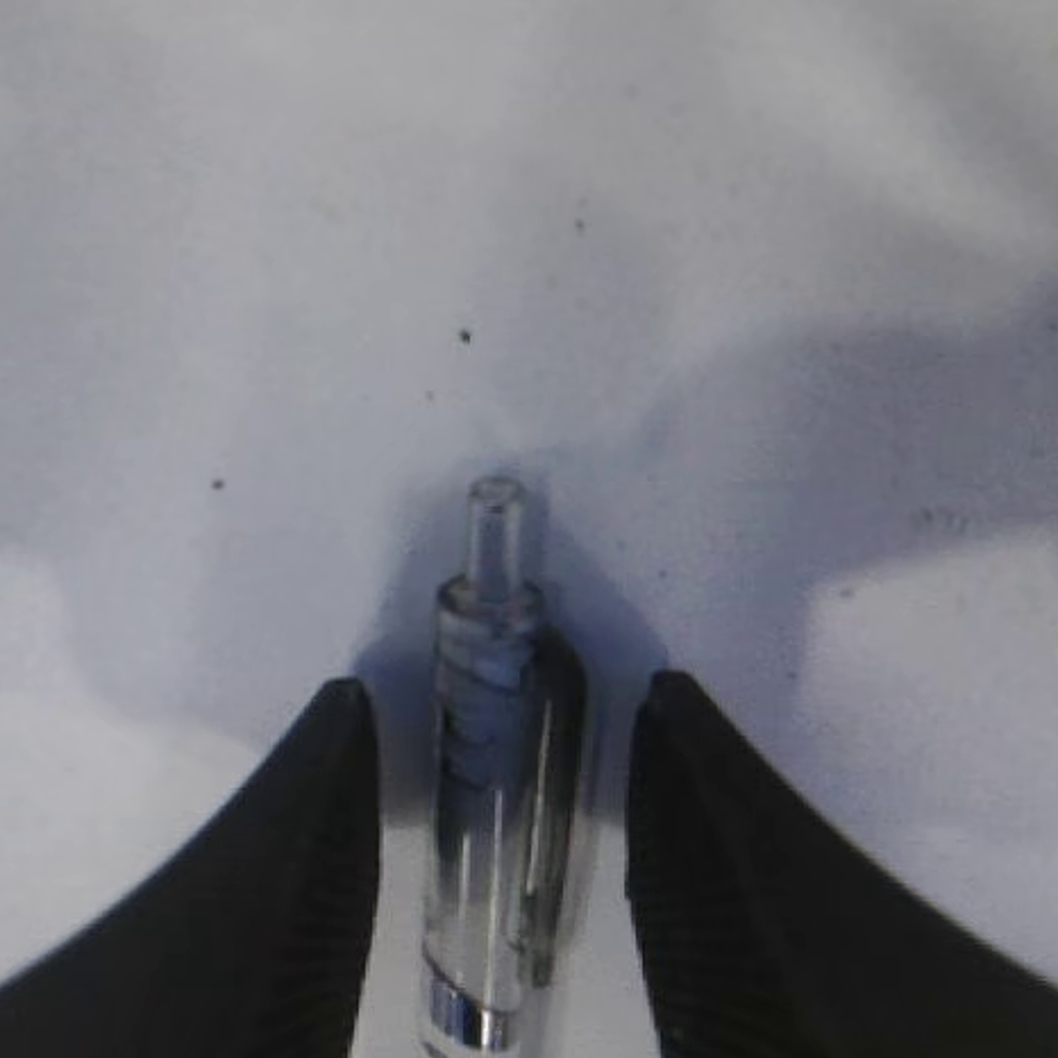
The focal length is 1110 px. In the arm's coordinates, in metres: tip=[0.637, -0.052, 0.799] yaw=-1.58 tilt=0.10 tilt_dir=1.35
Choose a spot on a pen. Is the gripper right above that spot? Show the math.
Pen: pixel (491, 759)
Spot straight below the gripper: (495, 707)
Error right in the image ≈ 0.000 m
Error up in the image ≈ 0.001 m
Image right, in the arm's axes = (cos(yaw), sin(yaw)) = (cos(-1.58), sin(-1.58)) = (-0.009, -1.000)
Image up, in the arm's axes = (-sin(yaw), cos(yaw)) = (1.000, -0.009)
Move = error right × image right + error up × image up = 0.000 × (-0.009, -1.000) + 0.001 × (1.000, -0.009) = (0.001, 0.000) m
Target = tip + move = (0.637, -0.052) + (0.001, 0.000) = (0.638, -0.052) m
Distance to move = √(0.001² + 0.000²) = 0.001 m
Lined up (within 0.02 m)? 0.001 < 0.02, so yes
